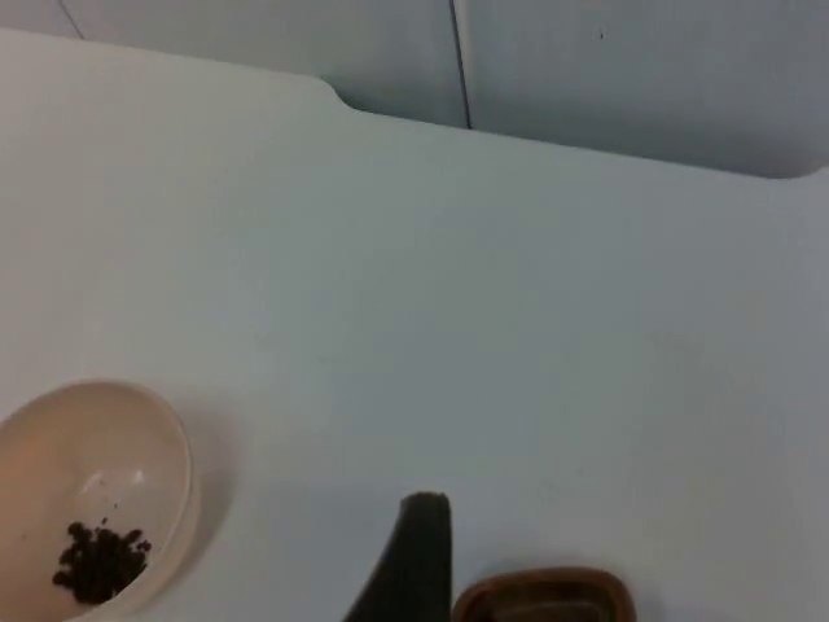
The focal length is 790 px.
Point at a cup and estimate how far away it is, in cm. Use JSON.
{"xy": [544, 598], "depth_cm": 43.2}
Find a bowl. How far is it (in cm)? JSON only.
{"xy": [91, 498], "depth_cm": 52.1}
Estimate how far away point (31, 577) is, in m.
0.481
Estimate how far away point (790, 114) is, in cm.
54.8
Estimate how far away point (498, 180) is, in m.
0.605
